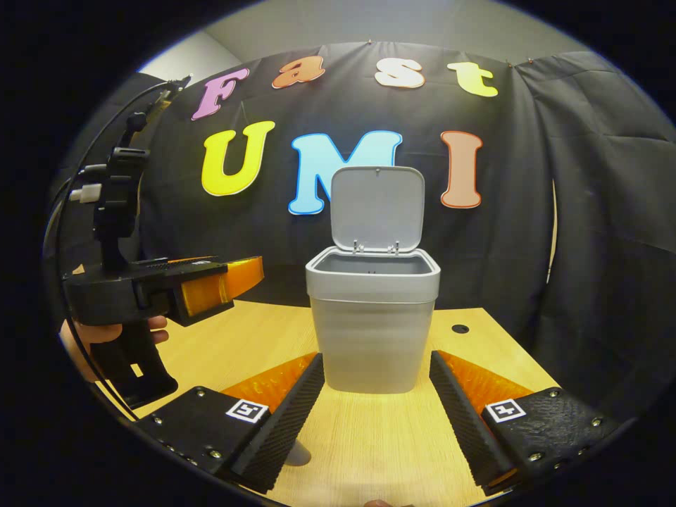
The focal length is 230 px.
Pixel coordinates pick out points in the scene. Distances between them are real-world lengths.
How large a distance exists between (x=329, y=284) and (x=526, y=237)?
0.693 metres

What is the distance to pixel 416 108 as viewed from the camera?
1.754ft

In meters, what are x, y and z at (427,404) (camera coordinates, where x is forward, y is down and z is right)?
(0.282, 0.302, 0.141)

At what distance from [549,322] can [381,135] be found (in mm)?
886

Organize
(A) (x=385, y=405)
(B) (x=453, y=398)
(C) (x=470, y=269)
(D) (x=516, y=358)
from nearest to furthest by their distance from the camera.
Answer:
(B) (x=453, y=398) < (A) (x=385, y=405) < (D) (x=516, y=358) < (C) (x=470, y=269)

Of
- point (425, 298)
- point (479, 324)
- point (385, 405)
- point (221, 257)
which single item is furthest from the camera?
point (221, 257)

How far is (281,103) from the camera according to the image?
0.587m

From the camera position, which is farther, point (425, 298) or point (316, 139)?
point (316, 139)

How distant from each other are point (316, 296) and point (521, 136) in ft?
2.809

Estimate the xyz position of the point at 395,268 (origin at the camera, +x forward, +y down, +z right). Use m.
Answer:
(0.454, 0.036, 0.119)

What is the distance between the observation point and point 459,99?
49.8cm

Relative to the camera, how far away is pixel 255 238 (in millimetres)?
698

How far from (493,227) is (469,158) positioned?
27.3 centimetres

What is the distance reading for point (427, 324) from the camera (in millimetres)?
290

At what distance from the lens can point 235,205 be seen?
2.224 feet

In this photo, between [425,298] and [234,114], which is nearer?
[425,298]

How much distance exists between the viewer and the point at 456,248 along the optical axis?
2.097 ft

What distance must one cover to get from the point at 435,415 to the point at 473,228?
612mm

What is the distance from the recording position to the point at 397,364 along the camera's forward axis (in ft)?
1.010

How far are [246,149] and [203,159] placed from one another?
18.8 centimetres

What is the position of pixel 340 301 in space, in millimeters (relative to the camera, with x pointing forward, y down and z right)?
(294, 73, 2)

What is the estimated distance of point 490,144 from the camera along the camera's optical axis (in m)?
0.523
